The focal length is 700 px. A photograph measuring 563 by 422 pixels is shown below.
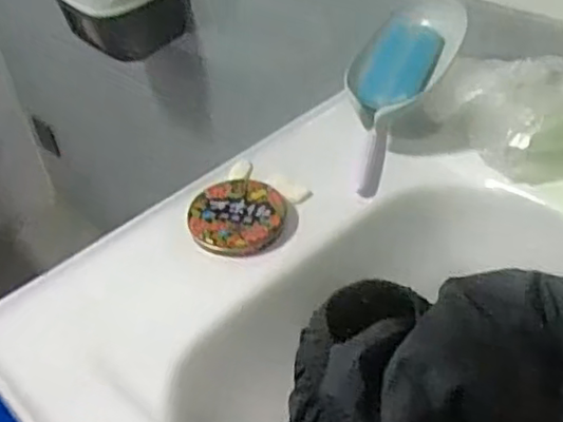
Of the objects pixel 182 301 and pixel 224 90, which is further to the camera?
pixel 224 90

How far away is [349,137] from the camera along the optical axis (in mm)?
559

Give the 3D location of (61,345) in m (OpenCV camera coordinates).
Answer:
(-0.145, 0.089, 0.464)

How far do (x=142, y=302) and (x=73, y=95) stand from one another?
4.604 feet

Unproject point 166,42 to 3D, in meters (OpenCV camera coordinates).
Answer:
(-0.159, -0.233, 0.961)

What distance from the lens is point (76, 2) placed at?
2.874 ft

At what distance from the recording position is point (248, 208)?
515 mm

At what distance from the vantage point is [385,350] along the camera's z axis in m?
0.423

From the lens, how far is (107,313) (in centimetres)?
48.6

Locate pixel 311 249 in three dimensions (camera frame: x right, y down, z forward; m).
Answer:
(0.021, 0.027, 0.502)

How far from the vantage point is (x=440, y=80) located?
1.795 feet

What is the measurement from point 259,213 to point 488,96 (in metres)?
0.193

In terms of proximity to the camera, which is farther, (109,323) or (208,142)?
(208,142)

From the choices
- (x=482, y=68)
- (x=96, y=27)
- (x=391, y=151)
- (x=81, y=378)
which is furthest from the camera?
(x=96, y=27)

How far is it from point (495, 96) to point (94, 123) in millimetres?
1494

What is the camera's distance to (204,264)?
51.2 centimetres

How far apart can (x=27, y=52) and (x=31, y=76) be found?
0.194 ft

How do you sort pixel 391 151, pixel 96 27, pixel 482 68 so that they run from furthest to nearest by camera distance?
1. pixel 96 27
2. pixel 391 151
3. pixel 482 68

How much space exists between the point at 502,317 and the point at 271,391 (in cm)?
17.5

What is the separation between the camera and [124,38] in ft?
3.026

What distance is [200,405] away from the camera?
0.429 meters

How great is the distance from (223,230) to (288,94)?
0.624 metres

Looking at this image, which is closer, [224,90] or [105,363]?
[105,363]
